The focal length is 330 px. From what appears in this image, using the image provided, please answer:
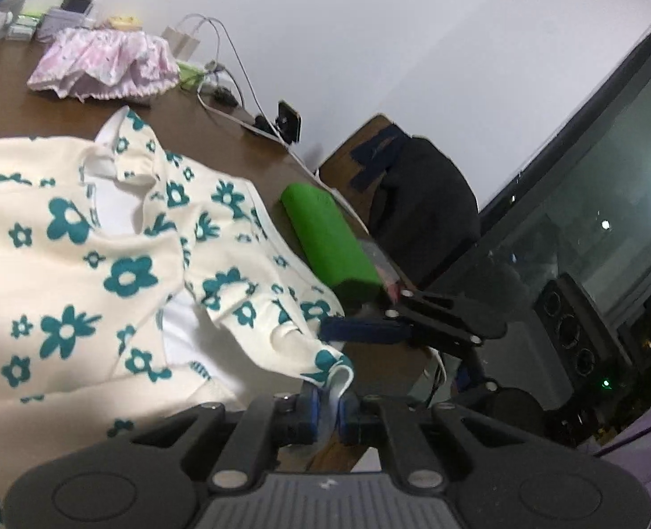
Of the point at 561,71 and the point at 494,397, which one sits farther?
the point at 561,71

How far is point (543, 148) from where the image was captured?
96.2cm

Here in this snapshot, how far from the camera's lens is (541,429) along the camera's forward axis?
155 mm

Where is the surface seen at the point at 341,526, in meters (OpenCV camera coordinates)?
(0.002, 0.042, 0.042)

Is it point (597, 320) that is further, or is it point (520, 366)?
point (520, 366)

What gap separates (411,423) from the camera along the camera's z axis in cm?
8.2

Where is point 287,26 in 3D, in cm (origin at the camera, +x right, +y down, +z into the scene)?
(-10.1, -63.4, 70.1)

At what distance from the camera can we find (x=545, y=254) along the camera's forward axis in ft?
3.608

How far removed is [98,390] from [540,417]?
9.35 inches

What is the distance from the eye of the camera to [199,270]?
0.185 m

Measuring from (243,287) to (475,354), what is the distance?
0.511 feet

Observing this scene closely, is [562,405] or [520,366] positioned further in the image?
[520,366]

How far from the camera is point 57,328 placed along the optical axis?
0.345 ft

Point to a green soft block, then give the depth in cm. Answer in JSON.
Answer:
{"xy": [329, 242], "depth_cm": 32.4}

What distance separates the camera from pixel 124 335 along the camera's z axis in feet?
0.403

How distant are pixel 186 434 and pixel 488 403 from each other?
0.169m

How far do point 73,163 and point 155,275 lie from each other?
0.106 metres

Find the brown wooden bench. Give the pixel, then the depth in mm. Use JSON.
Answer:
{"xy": [221, 129], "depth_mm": 447}

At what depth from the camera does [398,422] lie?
8.3 cm
